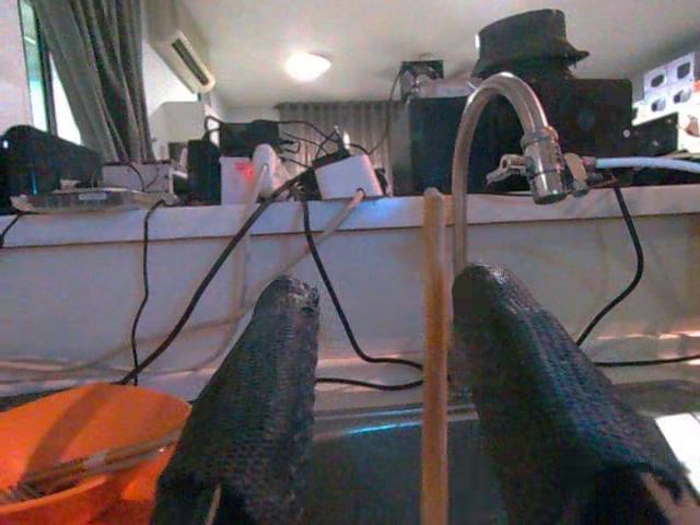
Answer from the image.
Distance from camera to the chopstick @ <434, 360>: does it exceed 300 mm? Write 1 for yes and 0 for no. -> 0
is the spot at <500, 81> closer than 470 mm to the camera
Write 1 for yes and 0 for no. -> 1
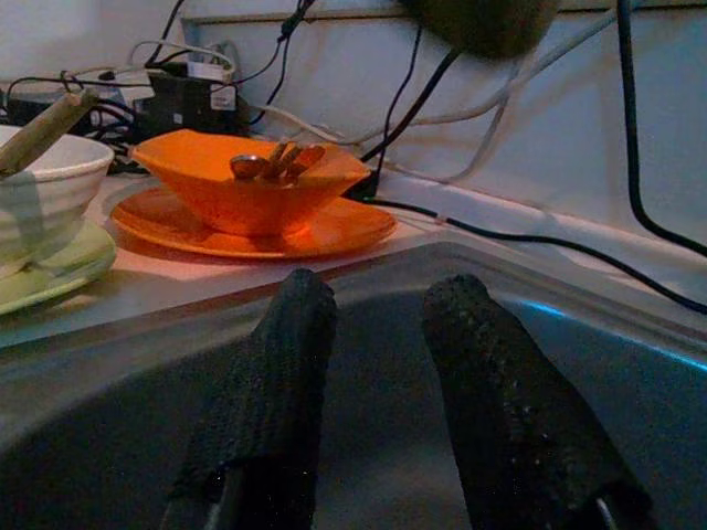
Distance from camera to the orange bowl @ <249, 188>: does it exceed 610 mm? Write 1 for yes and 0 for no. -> 0
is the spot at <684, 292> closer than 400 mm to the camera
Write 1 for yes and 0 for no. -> 1
